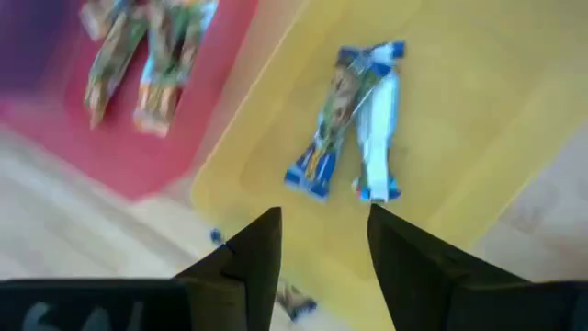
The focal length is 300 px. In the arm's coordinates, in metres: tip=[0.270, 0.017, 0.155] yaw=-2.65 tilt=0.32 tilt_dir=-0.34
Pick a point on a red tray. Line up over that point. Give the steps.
Red tray: pixel (147, 161)
Spot straight below the gripper: (346, 168)
Offset right in the picture ≈ -0.198 m
Offset up in the picture ≈ 0.001 m
Picture right, in the arm's axes = (cos(yaw), sin(yaw)) = (cos(-2.65), sin(-2.65)) = (-0.882, -0.472)
Picture up, in the arm's axes = (-sin(yaw), cos(yaw)) = (0.472, -0.882)
Move = offset right × picture right + offset up × picture up = -0.198 × (-0.882, -0.472) + 0.001 × (0.472, -0.882) = (0.175, 0.093) m
Goal = tip + move = (0.270, 0.017) + (0.175, 0.093) = (0.445, 0.110) m
Distance to move = √(0.175² + 0.093²) = 0.198 m
Lined up to begin with (within 0.02 m)? 0.198 ≥ 0.02, so no
